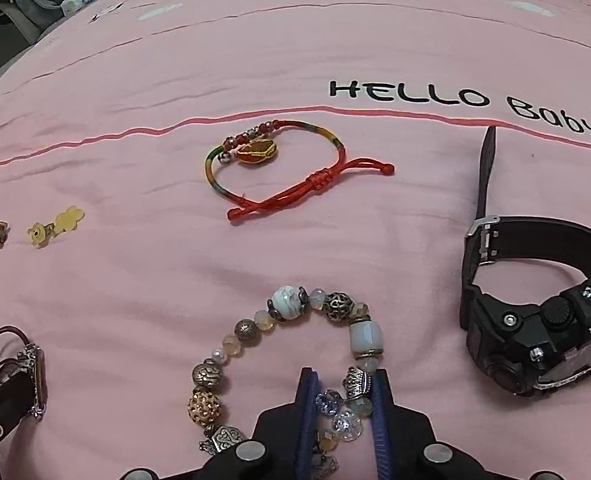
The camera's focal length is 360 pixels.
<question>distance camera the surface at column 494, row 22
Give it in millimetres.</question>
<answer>Approximately 314 mm.</answer>
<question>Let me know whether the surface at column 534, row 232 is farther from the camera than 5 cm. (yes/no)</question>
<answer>Yes.</answer>
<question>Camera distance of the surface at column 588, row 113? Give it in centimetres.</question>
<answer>Approximately 20 cm.</answer>
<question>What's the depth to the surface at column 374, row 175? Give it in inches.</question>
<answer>Approximately 6 in.</answer>
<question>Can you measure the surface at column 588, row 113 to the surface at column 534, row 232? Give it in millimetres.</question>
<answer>Approximately 181 mm.</answer>
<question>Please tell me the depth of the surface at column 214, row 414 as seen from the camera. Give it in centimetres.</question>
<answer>Approximately 10 cm.</answer>
